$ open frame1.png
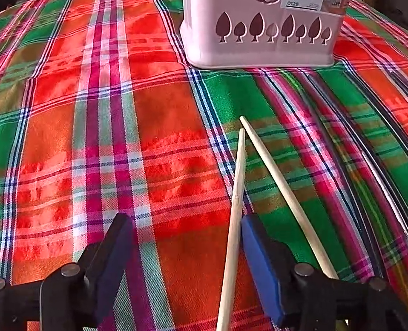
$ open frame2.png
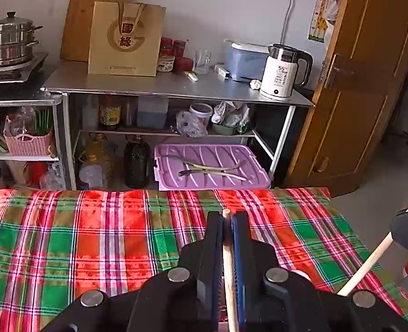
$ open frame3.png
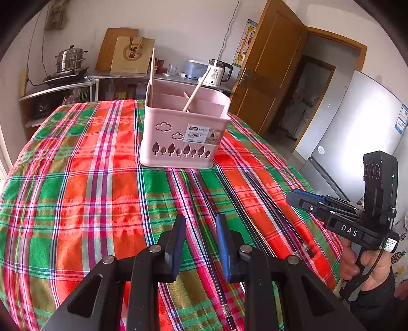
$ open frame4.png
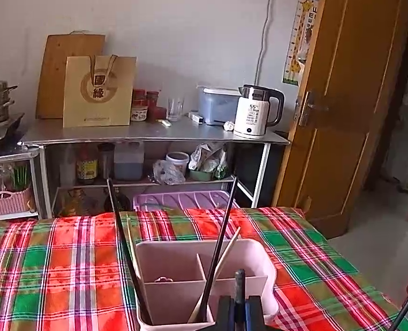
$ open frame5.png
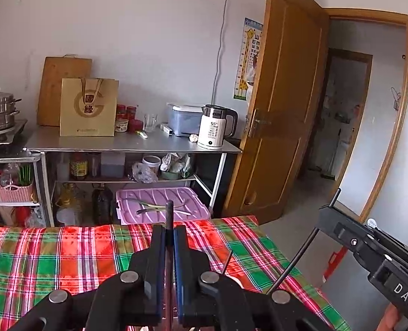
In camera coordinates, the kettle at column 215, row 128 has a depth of 1.26 meters.
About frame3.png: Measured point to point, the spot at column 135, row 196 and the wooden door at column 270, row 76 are 1.70 meters apart.
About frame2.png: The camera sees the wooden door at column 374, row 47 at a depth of 1.19 meters.
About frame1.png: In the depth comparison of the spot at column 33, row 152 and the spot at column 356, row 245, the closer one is the spot at column 356, row 245.
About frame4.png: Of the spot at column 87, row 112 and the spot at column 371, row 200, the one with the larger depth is the spot at column 371, row 200.
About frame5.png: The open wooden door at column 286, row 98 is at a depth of 1.46 meters.
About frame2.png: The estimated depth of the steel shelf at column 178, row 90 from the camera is 1.11 meters.
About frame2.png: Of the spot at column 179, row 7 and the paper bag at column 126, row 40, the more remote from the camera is the spot at column 179, row 7.
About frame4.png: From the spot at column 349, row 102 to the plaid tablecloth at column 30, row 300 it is 1.64 meters.
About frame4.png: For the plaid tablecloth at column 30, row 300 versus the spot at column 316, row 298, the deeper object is the spot at column 316, row 298.
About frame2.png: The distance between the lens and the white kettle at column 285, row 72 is 1.13 meters.
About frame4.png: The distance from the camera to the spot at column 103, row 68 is 1.17 meters.
